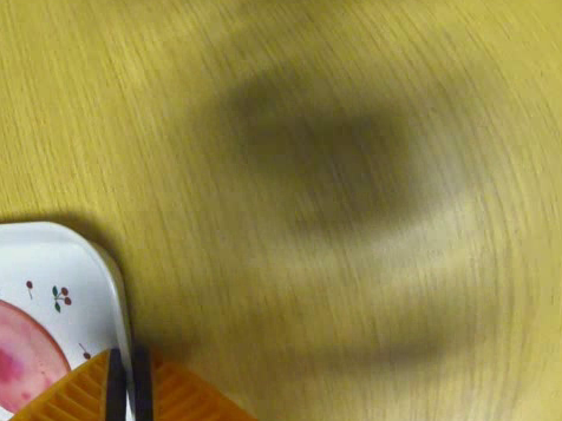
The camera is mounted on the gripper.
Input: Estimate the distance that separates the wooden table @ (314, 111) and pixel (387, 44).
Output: Approximately 1.8 inches
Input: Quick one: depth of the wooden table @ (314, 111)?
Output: Approximately 5.5 inches
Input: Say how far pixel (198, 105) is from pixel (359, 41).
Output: Approximately 2.9 inches
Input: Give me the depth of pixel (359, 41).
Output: Approximately 5.4 inches
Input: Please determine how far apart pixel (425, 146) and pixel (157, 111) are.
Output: Approximately 4.3 inches
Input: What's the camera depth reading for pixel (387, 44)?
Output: Approximately 5.3 inches
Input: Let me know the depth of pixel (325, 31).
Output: Approximately 5.4 inches
